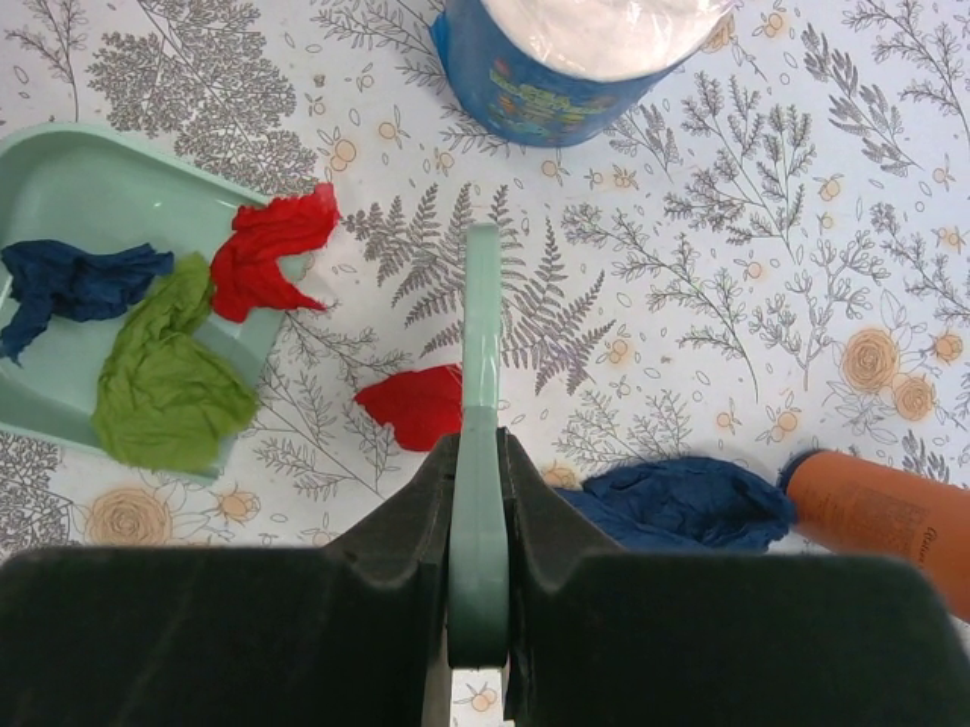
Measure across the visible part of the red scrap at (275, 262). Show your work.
Actual span ~ 4.9 cm
Opposite edges: (267, 207), (283, 309)
Span in the image = sqrt((283 - 267)**2 + (309 - 207)**2) = 103 px
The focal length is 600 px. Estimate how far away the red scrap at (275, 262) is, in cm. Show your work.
Depth = focal length * actual span / span in the image = 600 * 4.9 / 103 = 28.5 cm
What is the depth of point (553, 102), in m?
0.251
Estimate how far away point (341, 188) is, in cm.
30.8
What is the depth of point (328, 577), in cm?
3.9
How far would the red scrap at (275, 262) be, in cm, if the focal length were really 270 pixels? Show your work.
Depth = focal length * actual span / span in the image = 270 * 4.9 / 103 = 12.8 cm
